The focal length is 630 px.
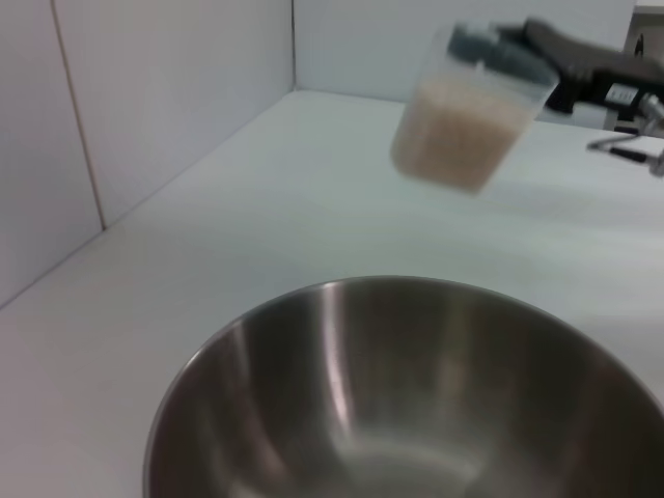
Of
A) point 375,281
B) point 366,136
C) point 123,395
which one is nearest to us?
point 375,281

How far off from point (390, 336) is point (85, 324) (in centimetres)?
23.3

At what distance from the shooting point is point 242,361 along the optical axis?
326 millimetres

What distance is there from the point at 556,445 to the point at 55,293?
371 millimetres

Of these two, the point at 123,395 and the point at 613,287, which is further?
the point at 613,287

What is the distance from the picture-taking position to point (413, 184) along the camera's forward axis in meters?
0.632

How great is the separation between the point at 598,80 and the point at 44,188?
15.77 inches

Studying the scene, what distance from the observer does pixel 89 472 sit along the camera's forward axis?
356mm

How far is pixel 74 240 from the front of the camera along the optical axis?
533 millimetres

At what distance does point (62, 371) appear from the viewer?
1.384 feet

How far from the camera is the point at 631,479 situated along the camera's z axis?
0.946 ft

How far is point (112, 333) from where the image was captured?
1.483ft

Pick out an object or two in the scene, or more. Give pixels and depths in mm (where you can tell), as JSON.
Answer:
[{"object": "tiled wall", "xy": [157, 103], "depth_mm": 593}, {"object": "bowl", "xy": [415, 394], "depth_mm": 368}, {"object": "cup", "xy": [466, 125]}]

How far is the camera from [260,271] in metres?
0.513

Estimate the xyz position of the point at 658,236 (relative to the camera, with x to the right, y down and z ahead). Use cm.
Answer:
(28.6, -1.3, 54.8)

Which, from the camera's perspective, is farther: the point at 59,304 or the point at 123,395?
the point at 59,304

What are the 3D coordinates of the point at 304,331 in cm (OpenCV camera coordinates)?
(-1.1, 4.4, 34.9)

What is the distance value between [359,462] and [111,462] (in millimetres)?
141
